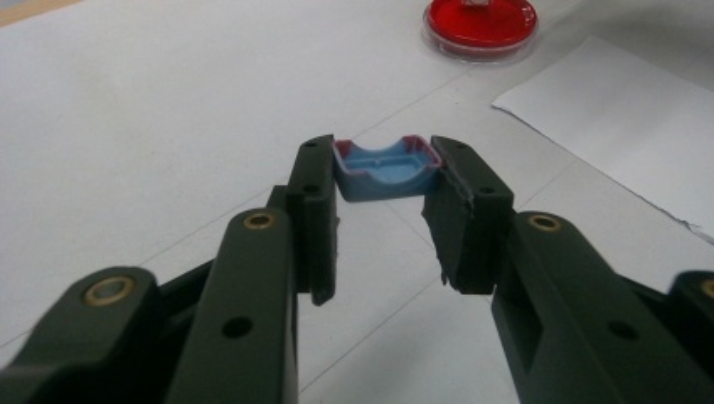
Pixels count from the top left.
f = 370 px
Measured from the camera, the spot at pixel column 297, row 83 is 243 millimeters away.
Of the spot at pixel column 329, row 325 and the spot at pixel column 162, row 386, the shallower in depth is the spot at pixel column 162, row 386.
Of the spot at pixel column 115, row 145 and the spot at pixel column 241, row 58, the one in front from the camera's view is the spot at pixel column 115, row 145.
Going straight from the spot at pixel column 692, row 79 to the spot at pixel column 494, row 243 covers 244 millimeters.
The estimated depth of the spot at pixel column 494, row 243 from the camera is 87 millimeters.
